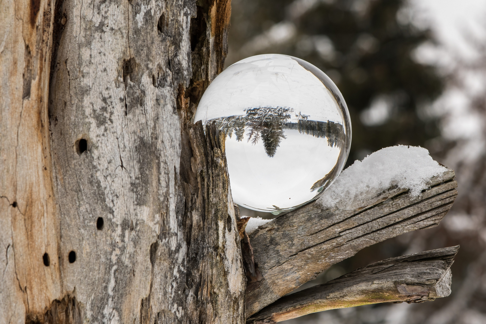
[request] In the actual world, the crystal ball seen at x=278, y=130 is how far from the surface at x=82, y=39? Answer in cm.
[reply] 10.8 cm
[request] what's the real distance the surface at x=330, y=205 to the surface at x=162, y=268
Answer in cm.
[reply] 10.7 cm
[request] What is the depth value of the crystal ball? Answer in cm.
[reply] 25.3 cm
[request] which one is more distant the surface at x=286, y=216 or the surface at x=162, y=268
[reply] The surface at x=286, y=216
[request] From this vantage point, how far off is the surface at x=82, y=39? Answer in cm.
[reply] 25.4 cm
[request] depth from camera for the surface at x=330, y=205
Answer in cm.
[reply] 30.2 cm
